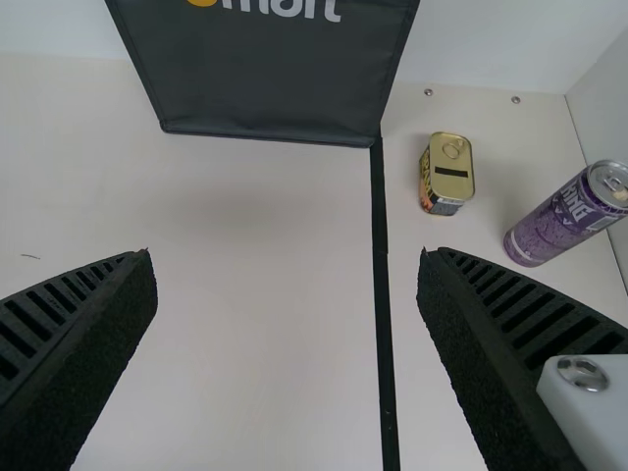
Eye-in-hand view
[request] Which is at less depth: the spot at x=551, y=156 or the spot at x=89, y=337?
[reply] The spot at x=89, y=337.
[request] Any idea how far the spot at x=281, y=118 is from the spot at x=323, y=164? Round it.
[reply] Approx. 8 centimetres.
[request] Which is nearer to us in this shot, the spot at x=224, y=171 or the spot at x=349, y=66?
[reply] The spot at x=349, y=66.
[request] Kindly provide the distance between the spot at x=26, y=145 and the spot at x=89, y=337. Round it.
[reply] Approx. 56 centimetres.
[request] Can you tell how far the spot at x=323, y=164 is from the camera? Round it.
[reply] Approx. 53 centimetres.
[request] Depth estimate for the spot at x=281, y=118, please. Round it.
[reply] Approx. 50 centimetres.
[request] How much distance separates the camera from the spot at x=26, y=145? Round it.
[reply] Approx. 50 centimetres.
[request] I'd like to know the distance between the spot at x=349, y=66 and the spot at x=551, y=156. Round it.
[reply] Approx. 35 centimetres.
